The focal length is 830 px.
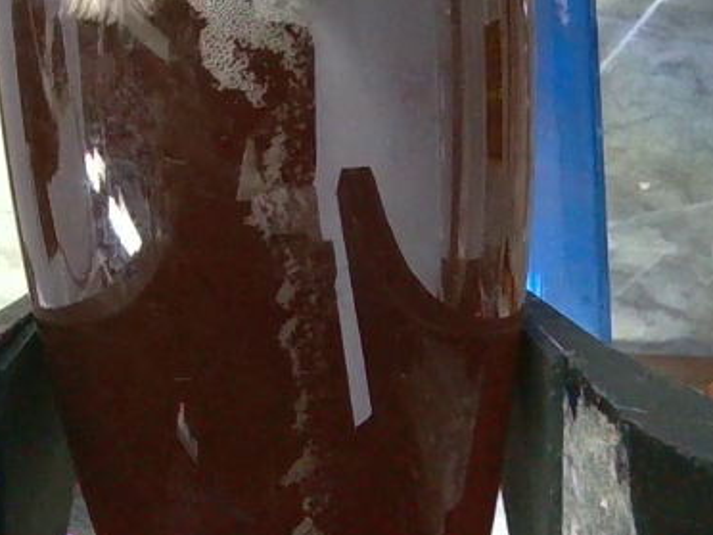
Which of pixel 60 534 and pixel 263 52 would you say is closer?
pixel 263 52

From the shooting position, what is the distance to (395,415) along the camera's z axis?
0.098m

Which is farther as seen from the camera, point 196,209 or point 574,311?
point 574,311

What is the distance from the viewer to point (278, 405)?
3.69 inches

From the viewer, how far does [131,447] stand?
0.321ft

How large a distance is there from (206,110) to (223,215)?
0.037 ft

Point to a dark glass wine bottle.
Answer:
[267,177]

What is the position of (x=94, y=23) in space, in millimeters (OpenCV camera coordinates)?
(-28, -26, 86)

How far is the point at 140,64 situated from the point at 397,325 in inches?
1.59

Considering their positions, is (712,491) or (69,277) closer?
(712,491)

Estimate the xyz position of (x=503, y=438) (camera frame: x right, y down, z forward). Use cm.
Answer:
(2.0, 2.3, 11.7)

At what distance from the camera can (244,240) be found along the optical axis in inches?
3.50

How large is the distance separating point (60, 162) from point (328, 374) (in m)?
0.039

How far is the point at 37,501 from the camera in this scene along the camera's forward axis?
0.119 metres

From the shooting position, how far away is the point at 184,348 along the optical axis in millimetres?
92

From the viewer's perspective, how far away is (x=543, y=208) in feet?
0.649

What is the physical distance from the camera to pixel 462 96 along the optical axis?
0.094 metres

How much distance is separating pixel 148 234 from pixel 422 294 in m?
0.032
